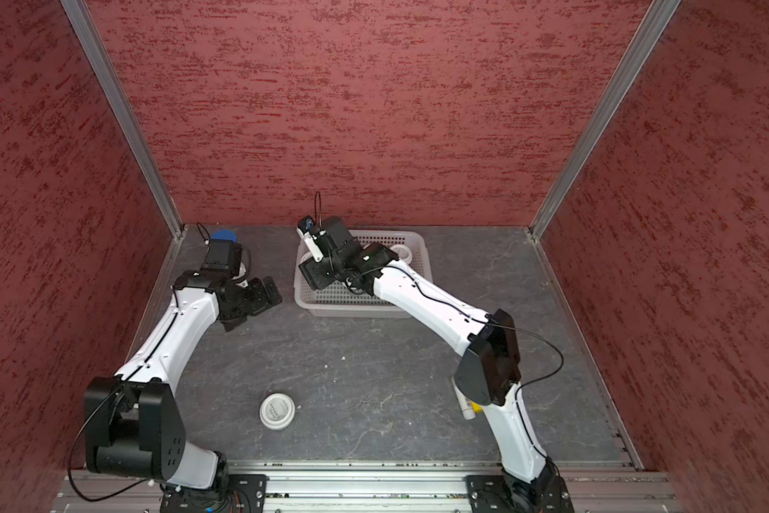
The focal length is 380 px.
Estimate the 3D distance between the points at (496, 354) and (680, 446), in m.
0.519
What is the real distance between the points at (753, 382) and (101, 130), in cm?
136.7
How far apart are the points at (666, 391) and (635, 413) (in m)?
0.116
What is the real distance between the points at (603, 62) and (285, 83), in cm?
74.3
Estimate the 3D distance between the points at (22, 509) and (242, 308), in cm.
51.5
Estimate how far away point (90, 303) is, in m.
0.846
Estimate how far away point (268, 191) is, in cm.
116.0
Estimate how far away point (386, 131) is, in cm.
100.4
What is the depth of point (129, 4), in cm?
78.3
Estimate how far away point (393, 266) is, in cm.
62.3
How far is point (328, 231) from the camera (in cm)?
66.5
